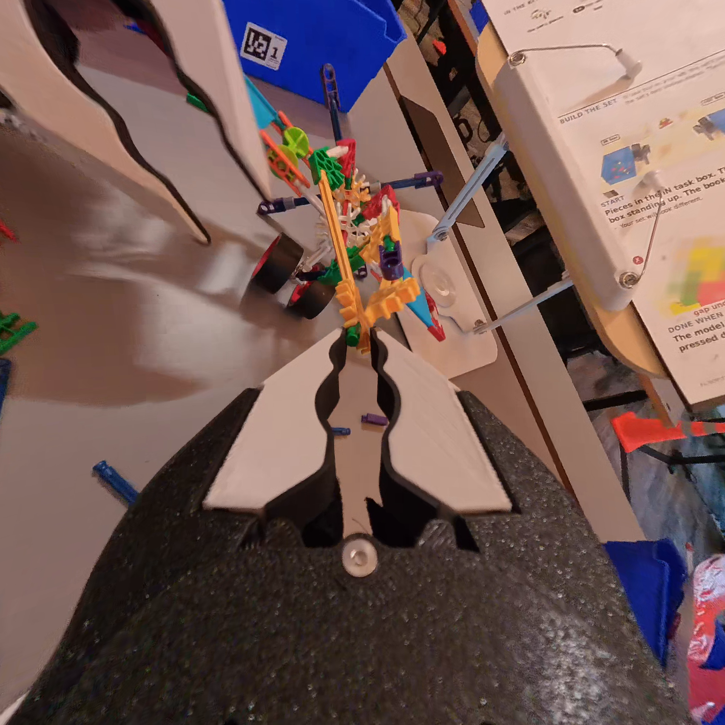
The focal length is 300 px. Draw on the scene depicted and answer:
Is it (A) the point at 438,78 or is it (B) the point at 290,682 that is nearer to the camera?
(B) the point at 290,682

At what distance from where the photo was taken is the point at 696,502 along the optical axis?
3.27 m

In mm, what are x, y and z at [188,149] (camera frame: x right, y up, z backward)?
(-144, 175, -251)

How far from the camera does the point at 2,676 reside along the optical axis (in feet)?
0.40

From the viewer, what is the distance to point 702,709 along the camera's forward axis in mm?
271

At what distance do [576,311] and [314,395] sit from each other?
4.748ft

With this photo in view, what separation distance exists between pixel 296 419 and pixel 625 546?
1.277 feet

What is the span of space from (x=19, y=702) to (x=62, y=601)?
0.03 meters

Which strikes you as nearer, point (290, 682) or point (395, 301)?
point (290, 682)

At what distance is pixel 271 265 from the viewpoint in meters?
0.22

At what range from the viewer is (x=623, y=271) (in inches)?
7.88

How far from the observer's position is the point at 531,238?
1.29 metres

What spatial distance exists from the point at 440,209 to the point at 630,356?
0.35m

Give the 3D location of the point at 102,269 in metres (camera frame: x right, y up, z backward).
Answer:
(-0.161, 0.057, -0.188)

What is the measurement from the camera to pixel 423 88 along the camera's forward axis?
591mm

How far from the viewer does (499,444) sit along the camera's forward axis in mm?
77

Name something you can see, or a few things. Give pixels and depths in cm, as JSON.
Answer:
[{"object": "blue bin", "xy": [313, 47], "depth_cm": 31.2}, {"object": "clip stand", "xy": [559, 174], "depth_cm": 21.9}, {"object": "wheels", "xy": [278, 263], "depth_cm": 21.7}]

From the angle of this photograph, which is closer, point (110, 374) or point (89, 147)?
point (89, 147)
